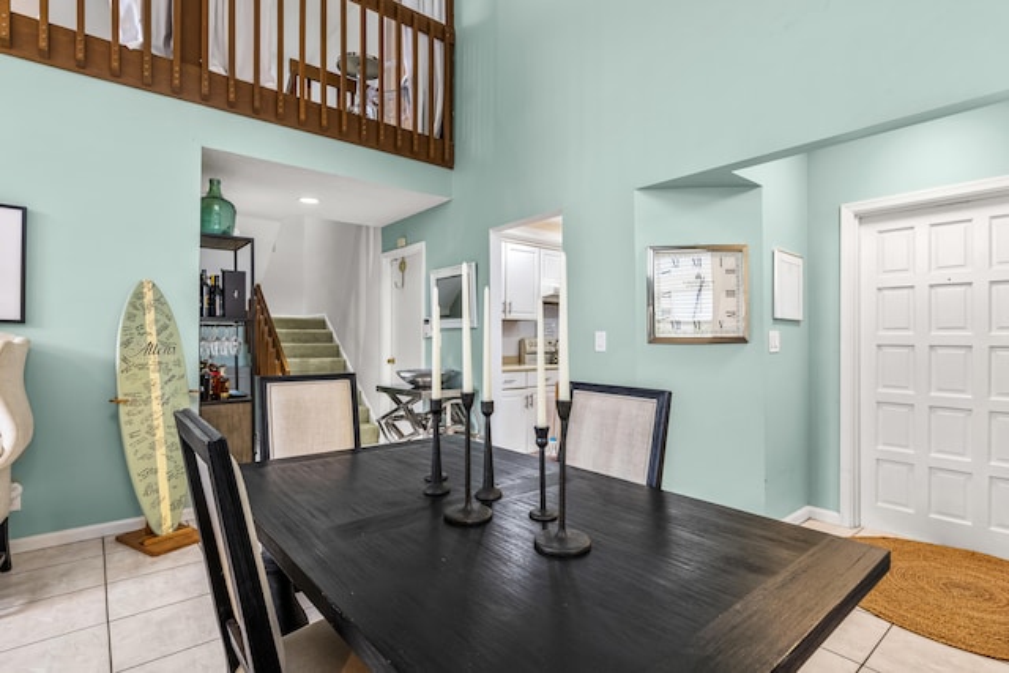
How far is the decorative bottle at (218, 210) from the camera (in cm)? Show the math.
Edge pixels: (218, 178), (218, 235)
Physical span ≈ 38.4 cm
Span in the image = 235 - 178 = 57 px
Focal length ≈ 520 px
Depth = focal length · physical span / span in the image = 520 · 38.4 / 57 = 350.3 cm
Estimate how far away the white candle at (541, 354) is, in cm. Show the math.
Edge pixels: (541, 297), (541, 427)
Physical span ≈ 27.2 cm
Span in the image = 427 - 297 = 130 px
Depth = focal length · physical span / span in the image = 520 · 27.2 / 130 = 108.8 cm
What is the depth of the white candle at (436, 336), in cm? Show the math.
Edge pixels: (435, 284), (436, 400)
Physical span ≈ 30.4 cm
Span in the image = √((436 - 435)² + (400 - 284)²) = 116 px
Depth = focal length · physical span / span in the image = 520 · 30.4 / 116 = 136.3 cm
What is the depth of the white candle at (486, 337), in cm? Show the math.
Edge pixels: (487, 286), (487, 402)
Physical span ≈ 28.0 cm
Span in the image = 402 - 286 = 116 px
Depth = focal length · physical span / span in the image = 520 · 28.0 / 116 = 125.5 cm
